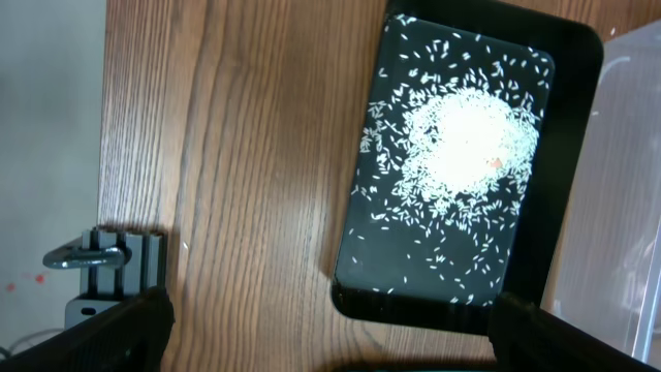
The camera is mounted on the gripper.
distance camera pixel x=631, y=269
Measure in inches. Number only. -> 13.5
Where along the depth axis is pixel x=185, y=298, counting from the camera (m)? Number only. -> 0.297
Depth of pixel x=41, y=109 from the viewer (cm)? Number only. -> 62.5
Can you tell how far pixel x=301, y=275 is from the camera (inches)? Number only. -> 12.1
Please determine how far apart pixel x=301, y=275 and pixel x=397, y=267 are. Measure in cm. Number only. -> 8.9
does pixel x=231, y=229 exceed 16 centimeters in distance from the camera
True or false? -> True.
